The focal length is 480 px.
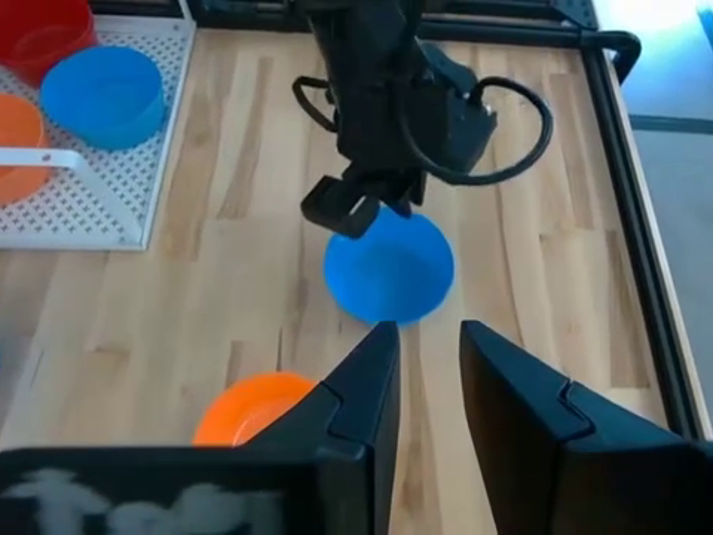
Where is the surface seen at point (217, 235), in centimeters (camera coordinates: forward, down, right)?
(50.6, -3.3, -14.0)

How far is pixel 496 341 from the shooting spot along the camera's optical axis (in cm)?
9.3

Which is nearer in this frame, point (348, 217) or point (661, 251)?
point (348, 217)

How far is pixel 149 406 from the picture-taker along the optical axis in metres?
0.434

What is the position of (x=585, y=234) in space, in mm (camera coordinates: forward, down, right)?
(509, -37, 251)

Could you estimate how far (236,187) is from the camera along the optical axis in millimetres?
531

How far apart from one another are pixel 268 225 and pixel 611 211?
1.240ft

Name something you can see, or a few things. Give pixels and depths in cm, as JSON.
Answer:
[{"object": "blue bowl", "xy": [389, 271], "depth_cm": 48.6}]

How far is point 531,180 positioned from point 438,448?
0.311 m

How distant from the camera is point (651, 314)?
0.460 meters

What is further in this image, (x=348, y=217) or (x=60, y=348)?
(x=60, y=348)

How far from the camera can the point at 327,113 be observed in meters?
0.578

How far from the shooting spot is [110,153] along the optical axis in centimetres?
54.5

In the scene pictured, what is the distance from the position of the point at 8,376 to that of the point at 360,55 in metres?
0.413

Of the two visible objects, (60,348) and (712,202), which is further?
(712,202)

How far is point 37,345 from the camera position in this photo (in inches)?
17.98

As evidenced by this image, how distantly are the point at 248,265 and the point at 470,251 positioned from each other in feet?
0.741

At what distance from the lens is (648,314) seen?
464mm
